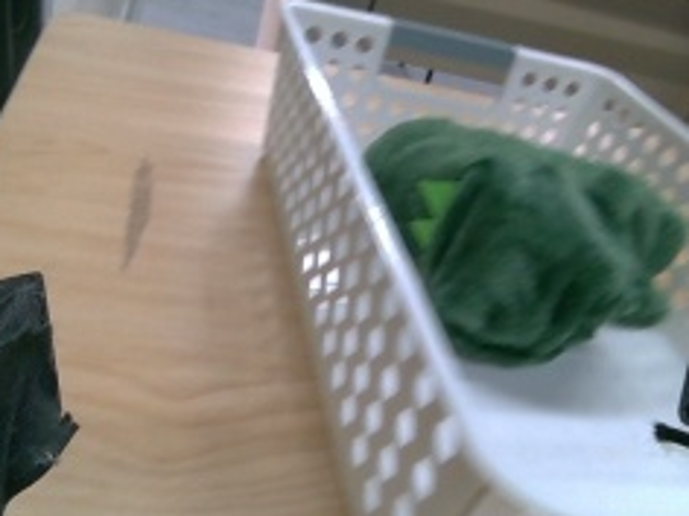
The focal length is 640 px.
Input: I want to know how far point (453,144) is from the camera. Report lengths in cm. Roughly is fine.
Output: Roughly 30 centimetres.
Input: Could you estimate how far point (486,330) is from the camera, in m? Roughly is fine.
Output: Roughly 0.25 metres.
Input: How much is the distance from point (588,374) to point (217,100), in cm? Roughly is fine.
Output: Roughly 27 centimetres.
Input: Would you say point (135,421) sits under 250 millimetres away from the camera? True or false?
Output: True.
